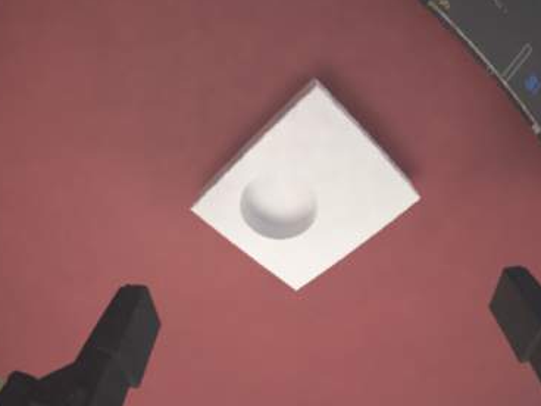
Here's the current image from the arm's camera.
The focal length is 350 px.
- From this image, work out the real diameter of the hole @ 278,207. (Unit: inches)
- 1.1 inches
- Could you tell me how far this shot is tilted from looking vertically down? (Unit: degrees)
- 30°
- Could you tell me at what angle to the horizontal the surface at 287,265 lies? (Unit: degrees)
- 0°
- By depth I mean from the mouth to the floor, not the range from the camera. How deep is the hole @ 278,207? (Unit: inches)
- 0.4 inches
